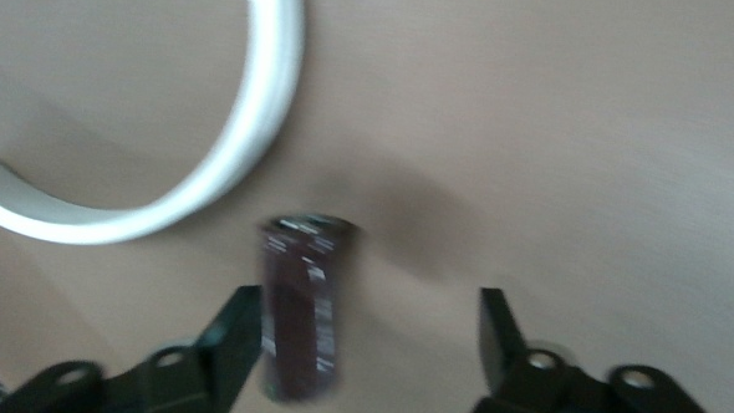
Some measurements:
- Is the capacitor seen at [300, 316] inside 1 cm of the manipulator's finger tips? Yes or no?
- no
